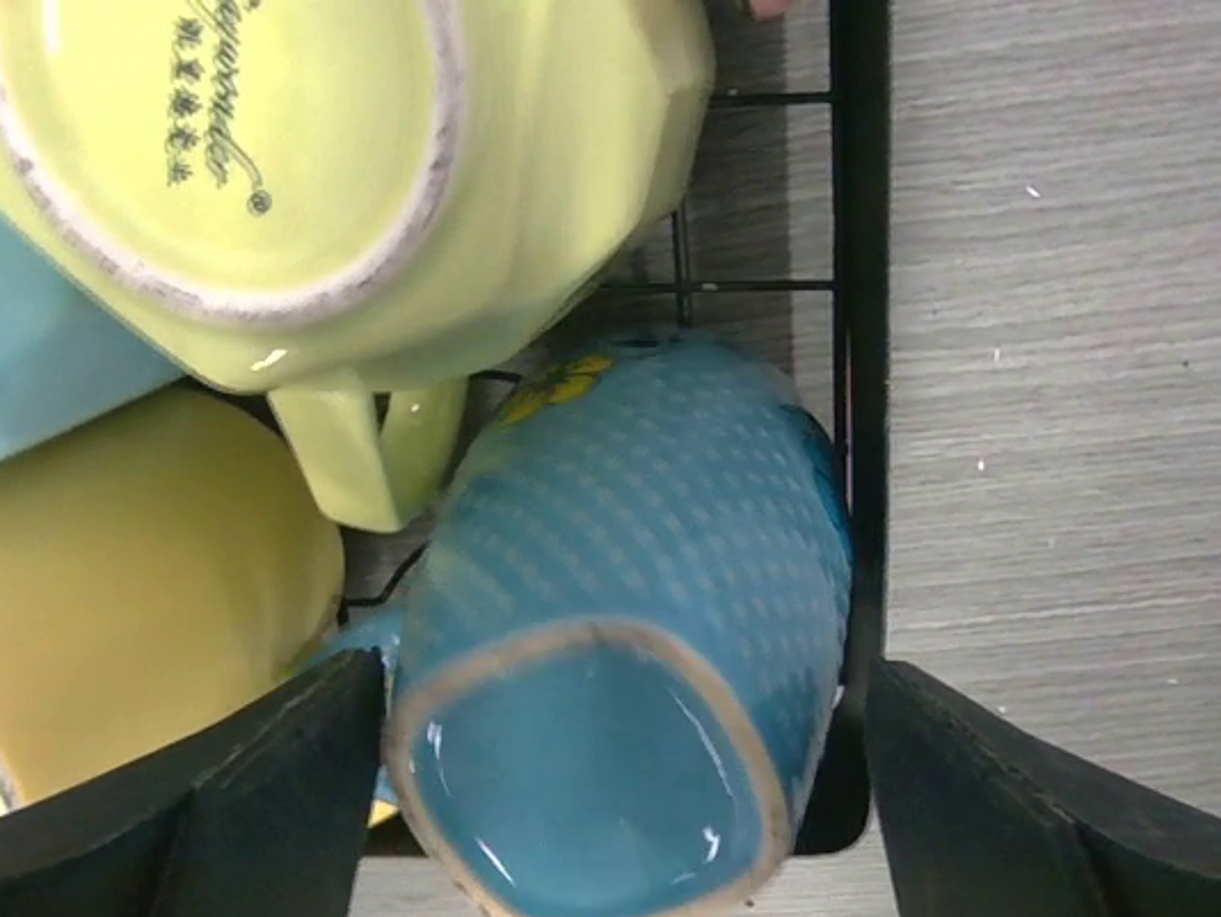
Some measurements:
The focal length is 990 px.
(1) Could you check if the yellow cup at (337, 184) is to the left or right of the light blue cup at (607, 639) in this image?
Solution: Left.
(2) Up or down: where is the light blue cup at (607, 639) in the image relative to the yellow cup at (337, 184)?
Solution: Down.
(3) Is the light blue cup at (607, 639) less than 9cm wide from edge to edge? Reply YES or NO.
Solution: YES.
